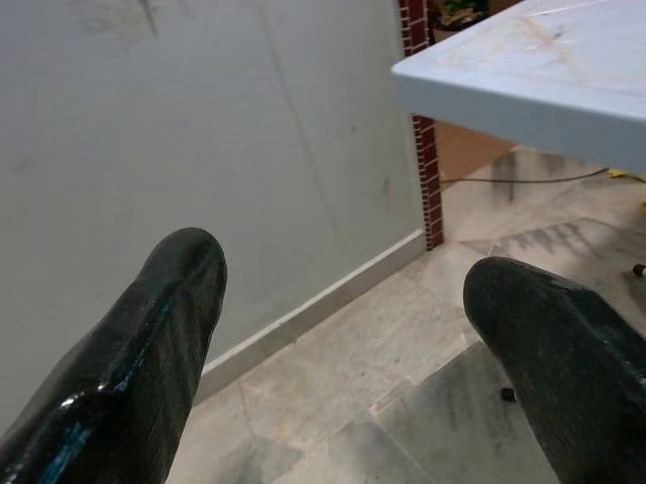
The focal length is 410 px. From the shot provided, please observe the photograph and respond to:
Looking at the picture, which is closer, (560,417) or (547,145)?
(560,417)

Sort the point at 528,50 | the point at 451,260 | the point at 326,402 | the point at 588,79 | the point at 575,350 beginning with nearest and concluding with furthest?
the point at 575,350, the point at 588,79, the point at 528,50, the point at 326,402, the point at 451,260

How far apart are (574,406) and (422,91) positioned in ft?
1.29

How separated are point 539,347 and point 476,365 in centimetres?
94.8

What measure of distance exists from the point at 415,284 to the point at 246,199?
54.8 cm

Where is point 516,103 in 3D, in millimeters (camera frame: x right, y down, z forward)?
(154, -111, 327)

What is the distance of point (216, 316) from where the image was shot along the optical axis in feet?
0.32

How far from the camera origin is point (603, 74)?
0.32 m

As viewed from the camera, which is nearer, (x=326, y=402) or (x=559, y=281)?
(x=559, y=281)

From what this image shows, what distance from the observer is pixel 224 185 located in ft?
2.79

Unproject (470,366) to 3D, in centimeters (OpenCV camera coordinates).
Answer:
(33.6, 28.7, 93.6)

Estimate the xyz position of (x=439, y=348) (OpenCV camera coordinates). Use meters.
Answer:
(0.279, 0.259, 0.990)

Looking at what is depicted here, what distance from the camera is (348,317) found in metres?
1.13

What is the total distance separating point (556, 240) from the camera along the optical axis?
1.16 metres

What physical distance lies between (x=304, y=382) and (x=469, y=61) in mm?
823

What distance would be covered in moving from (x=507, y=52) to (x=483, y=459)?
750 mm

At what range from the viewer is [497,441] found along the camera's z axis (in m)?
0.82

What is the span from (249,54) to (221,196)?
11.17 inches

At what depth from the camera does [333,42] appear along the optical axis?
2.810ft

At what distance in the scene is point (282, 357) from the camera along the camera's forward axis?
1.08 meters

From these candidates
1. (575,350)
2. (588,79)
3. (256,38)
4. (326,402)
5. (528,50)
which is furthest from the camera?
(326,402)

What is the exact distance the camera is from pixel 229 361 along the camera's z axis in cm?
102.9
